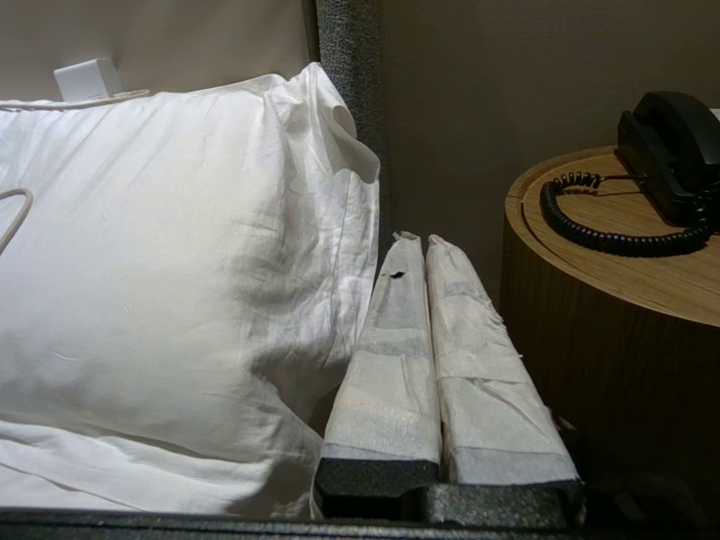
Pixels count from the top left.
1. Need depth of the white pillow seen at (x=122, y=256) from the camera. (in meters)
0.337 m.
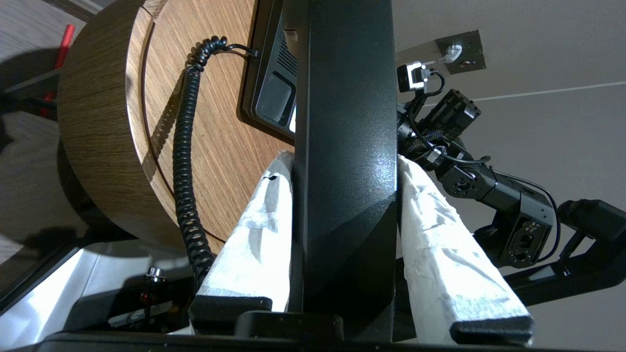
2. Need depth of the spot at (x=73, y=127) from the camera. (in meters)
0.333 m.
